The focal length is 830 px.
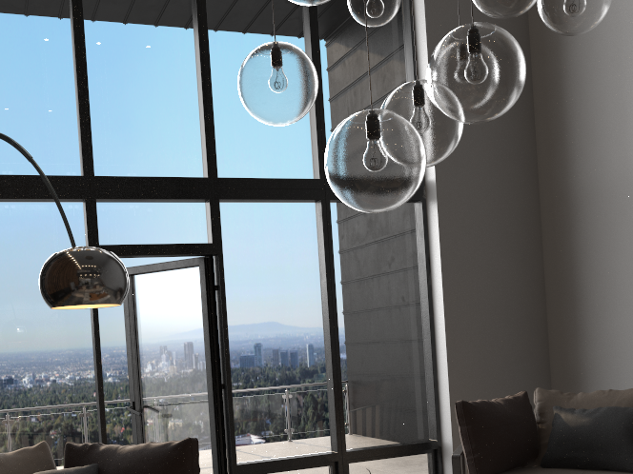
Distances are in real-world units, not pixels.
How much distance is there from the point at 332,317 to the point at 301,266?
0.44m

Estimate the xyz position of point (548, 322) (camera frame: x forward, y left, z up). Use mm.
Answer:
(6728, -1879, -691)

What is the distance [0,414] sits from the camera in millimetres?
5350

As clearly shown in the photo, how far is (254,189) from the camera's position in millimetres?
6122

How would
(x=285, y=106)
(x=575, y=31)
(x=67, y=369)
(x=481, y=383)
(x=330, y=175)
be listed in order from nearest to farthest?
(x=330, y=175)
(x=575, y=31)
(x=285, y=106)
(x=67, y=369)
(x=481, y=383)

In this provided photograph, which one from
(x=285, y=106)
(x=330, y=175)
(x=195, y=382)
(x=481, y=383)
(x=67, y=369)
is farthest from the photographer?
(x=481, y=383)

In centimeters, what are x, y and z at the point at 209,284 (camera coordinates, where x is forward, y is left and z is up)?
(600, 77, -34)

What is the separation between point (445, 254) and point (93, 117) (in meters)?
2.75

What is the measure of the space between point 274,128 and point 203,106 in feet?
1.90

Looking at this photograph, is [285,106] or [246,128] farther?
[246,128]

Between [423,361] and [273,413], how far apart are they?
1326 millimetres

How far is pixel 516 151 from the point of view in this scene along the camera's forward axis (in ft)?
22.4

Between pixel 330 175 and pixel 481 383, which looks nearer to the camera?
pixel 330 175

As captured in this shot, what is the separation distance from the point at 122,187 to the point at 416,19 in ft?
8.85

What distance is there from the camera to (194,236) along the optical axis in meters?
6.02

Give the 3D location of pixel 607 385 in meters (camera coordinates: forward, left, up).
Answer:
(6.08, -2.15, -1.10)

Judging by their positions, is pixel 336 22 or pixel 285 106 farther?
pixel 336 22

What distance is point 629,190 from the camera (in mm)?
5937

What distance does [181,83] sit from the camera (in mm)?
6144

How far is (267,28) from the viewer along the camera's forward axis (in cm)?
646

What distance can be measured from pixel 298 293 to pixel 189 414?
1213 millimetres

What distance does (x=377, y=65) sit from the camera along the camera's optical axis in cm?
677

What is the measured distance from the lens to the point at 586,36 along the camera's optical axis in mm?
6394
